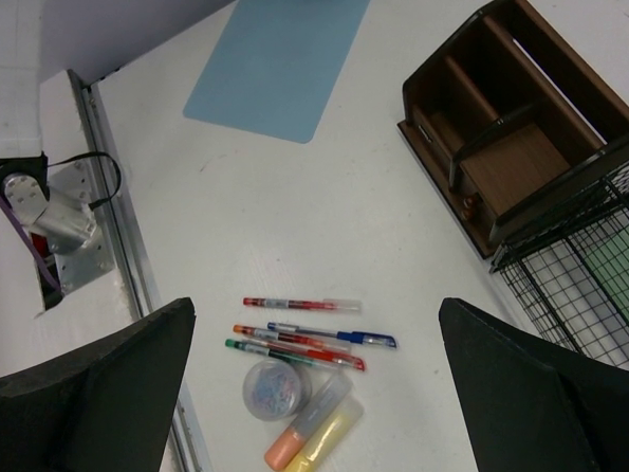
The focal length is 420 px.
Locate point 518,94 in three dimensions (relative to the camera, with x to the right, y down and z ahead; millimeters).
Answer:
(193, -134, 390)

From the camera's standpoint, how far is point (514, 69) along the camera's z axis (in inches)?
14.95

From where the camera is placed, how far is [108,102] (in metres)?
0.681

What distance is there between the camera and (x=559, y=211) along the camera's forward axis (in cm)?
37.0

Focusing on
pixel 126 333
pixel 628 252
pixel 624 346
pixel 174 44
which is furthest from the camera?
pixel 174 44

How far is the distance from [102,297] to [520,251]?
0.514m

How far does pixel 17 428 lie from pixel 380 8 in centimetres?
65.6

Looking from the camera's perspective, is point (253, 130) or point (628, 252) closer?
point (628, 252)

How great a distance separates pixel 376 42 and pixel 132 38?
0.420 m

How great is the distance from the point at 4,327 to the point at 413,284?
562 millimetres

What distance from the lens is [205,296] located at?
52.0 centimetres

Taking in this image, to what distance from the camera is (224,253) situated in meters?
0.533

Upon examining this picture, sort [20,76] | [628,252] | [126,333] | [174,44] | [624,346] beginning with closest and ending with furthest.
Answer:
[126,333]
[628,252]
[624,346]
[20,76]
[174,44]

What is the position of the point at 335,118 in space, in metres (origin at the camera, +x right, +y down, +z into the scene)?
(0.028, -0.156, 0.556)

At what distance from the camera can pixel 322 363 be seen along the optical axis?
1.489ft

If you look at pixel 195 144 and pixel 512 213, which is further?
pixel 195 144

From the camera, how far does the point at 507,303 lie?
0.427m

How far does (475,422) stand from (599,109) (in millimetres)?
342

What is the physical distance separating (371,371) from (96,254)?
1.319 ft

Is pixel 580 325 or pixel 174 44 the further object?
pixel 174 44

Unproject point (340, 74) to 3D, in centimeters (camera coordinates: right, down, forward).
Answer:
(3.7, -22.3, 57.7)

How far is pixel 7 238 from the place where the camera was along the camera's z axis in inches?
24.86

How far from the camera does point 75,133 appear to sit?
2.158 ft
